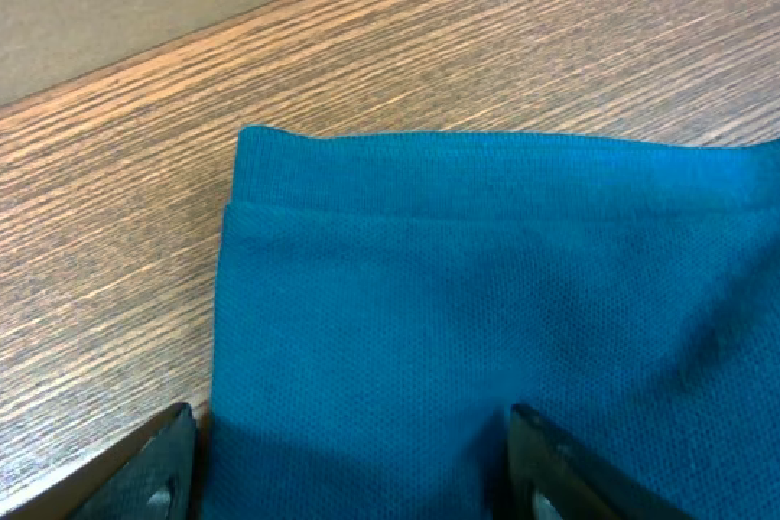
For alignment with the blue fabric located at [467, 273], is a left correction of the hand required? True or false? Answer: false
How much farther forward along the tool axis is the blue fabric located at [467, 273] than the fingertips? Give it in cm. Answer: 3
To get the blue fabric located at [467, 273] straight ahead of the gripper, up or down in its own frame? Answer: up
